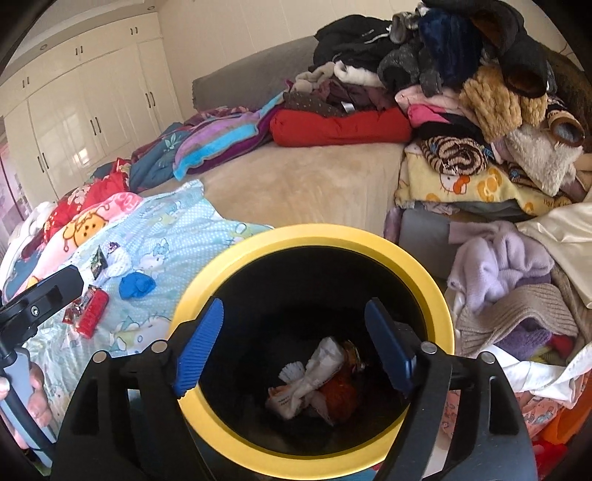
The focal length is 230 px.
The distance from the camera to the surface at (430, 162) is 559 millimetres.
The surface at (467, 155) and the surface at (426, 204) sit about 214 millimetres from each other.
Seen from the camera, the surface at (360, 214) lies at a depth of 538 millimetres.
